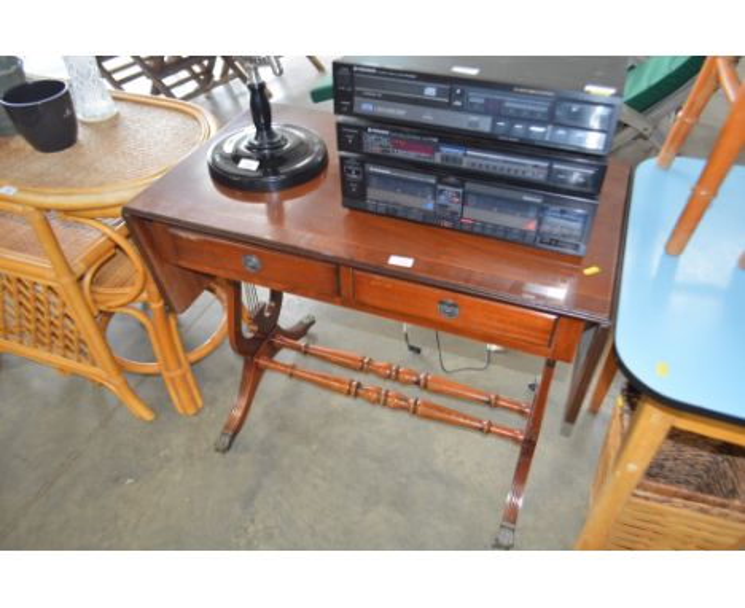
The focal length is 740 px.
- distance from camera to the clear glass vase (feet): 5.5
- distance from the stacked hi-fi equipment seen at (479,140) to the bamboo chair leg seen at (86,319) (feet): 3.2
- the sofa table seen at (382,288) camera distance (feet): 4.2
